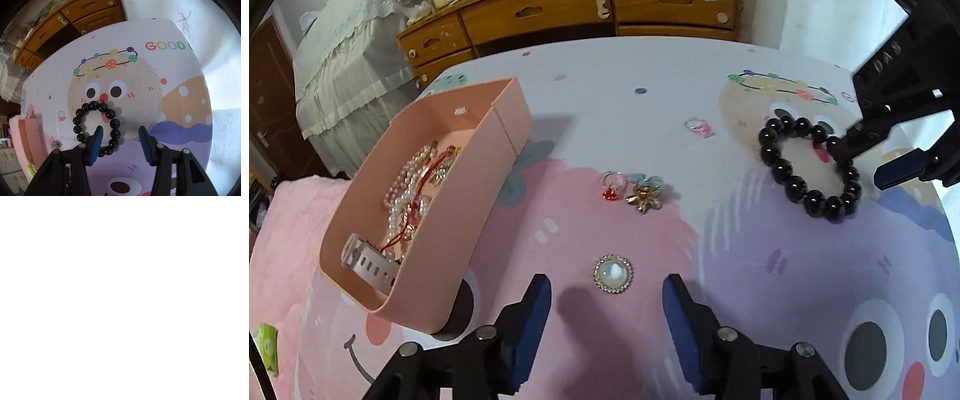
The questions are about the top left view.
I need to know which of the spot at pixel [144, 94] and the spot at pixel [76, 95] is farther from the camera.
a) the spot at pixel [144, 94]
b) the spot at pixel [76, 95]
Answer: b
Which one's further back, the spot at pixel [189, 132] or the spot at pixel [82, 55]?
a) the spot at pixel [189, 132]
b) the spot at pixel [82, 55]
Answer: b
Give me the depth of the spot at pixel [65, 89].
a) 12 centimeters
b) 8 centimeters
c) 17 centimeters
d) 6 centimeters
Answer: c
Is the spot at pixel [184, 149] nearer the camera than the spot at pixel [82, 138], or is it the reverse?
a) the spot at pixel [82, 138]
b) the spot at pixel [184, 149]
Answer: b
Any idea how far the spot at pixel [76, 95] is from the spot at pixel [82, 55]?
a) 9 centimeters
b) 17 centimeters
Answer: a
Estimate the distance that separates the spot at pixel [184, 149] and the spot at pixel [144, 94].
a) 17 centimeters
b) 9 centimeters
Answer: b
